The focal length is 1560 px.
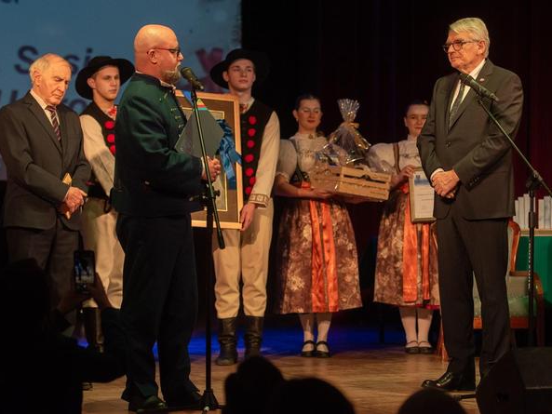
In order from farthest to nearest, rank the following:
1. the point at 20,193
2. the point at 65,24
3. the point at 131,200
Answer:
the point at 65,24 → the point at 20,193 → the point at 131,200

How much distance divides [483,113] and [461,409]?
4443mm

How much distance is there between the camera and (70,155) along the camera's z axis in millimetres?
7617

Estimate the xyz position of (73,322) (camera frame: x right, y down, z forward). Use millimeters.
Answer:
(-975, 554, 7493)

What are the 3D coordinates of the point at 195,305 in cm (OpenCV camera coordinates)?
(-33, 40, 640)

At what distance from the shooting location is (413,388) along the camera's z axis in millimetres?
7487

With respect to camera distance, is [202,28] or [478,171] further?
[202,28]

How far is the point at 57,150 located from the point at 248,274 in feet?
6.90

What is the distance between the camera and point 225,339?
9.11 m

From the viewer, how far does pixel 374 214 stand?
13.3m

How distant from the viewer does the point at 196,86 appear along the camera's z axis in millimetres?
6004

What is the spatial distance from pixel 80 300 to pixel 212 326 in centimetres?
924

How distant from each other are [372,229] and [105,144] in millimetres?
5039

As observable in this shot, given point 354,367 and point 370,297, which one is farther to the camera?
point 370,297

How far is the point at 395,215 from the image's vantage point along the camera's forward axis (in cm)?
1011

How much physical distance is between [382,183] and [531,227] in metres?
2.98

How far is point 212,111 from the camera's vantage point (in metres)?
8.80

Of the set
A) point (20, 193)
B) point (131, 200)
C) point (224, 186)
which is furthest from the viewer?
point (224, 186)

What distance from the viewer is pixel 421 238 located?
9.96 meters

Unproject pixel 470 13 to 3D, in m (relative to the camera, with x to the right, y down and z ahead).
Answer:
(1.47, -1.47, 11.81)

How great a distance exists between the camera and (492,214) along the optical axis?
6939mm

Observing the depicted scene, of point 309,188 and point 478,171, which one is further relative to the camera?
point 309,188

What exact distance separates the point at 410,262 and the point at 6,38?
138 inches
